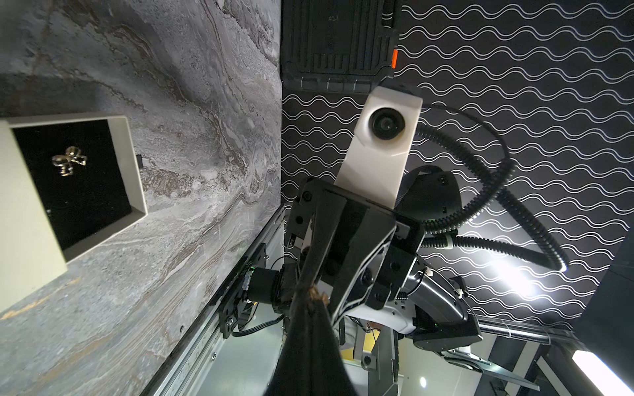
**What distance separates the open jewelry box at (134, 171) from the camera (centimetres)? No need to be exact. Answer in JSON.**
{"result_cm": 17}

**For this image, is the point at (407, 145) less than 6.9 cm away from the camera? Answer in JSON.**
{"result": false}

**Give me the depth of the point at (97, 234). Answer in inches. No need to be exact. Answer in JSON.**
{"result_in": 6}

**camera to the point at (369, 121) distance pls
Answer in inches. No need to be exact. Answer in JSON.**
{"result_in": 6}

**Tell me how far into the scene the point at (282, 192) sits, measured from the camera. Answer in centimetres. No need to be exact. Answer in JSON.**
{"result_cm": 73}

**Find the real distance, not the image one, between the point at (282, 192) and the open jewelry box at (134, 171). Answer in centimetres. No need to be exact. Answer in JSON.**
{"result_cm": 57}

